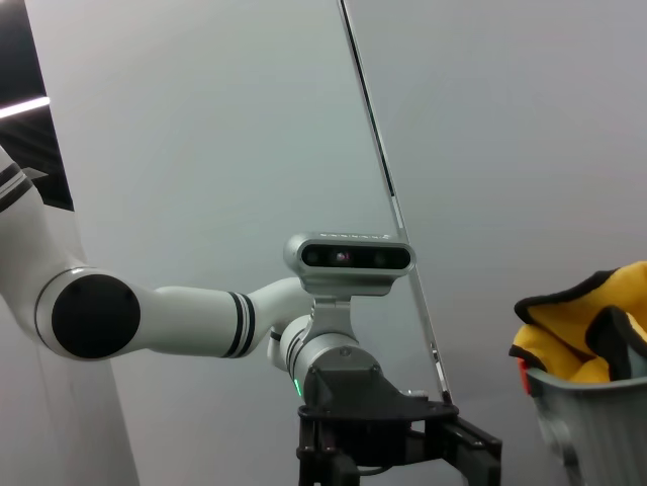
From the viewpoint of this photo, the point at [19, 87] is 4286 millimeters away.
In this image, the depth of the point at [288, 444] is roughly 676 millimeters.
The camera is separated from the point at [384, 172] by 690 millimeters.
